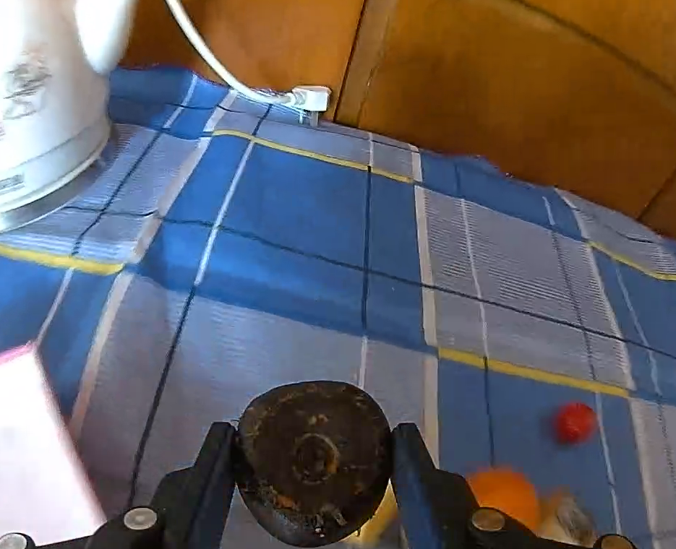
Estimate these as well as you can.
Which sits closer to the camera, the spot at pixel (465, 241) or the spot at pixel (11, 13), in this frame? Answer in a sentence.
Of the two, the spot at pixel (465, 241) and the spot at pixel (11, 13), the one nearest the camera is the spot at pixel (11, 13).
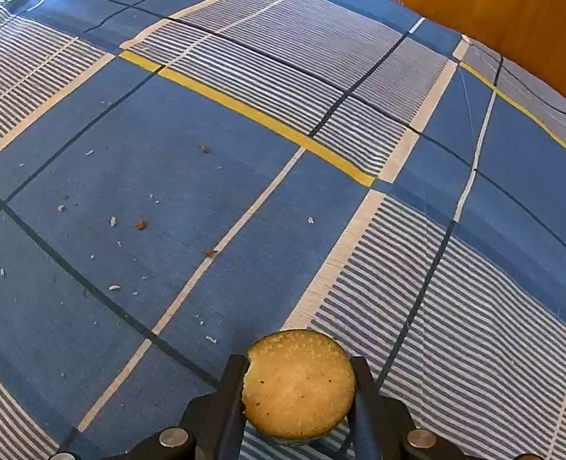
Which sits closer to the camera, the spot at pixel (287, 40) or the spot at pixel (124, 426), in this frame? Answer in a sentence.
Of the two, the spot at pixel (287, 40) and the spot at pixel (124, 426), the one nearest the camera is the spot at pixel (124, 426).
